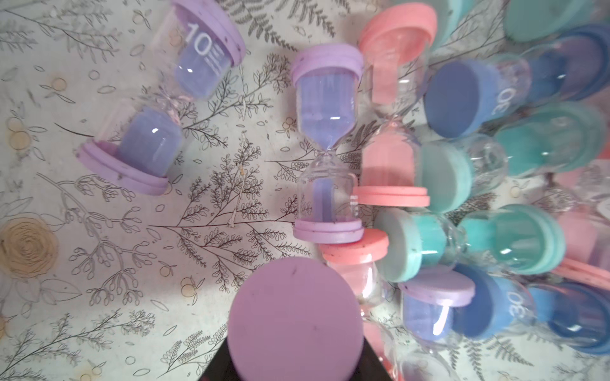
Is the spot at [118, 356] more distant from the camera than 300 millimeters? nope
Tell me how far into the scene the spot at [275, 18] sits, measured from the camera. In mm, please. Approximately 146 millimeters.
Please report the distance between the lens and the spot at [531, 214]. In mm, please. 131 millimeters.
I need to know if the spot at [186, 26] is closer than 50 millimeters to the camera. nope
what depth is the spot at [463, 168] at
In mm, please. Roughly 119 millimeters.
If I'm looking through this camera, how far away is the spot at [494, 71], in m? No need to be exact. Close to 0.12 meters.
